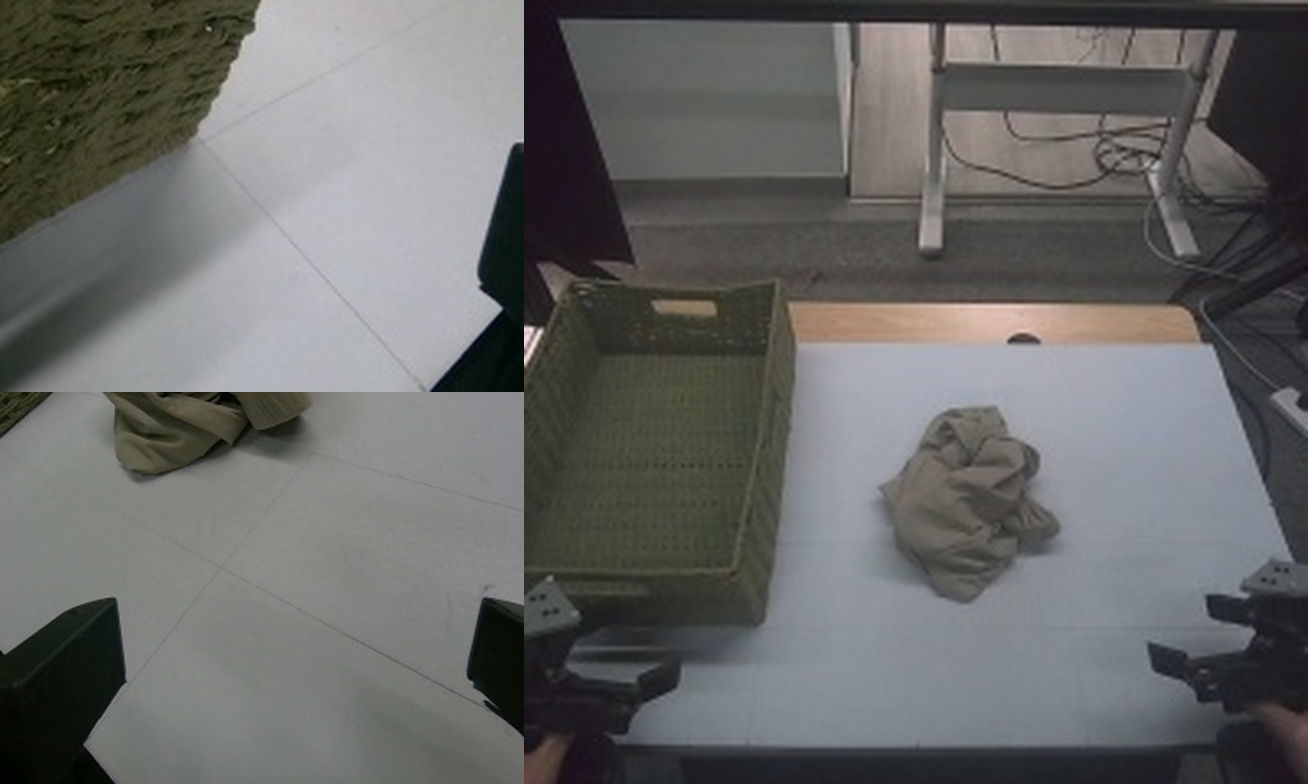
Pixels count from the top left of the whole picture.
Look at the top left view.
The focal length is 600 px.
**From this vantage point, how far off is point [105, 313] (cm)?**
Looks like 16 centimeters.

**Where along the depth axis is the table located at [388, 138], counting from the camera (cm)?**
It's roughly 25 centimeters from the lens.

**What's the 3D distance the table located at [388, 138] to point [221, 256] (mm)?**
I'd say 96 millimeters.

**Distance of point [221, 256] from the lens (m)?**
Close to 0.19 meters.

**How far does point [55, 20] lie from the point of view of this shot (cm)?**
Roughly 10 centimeters.

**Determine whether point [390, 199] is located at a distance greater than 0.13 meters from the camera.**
Yes.

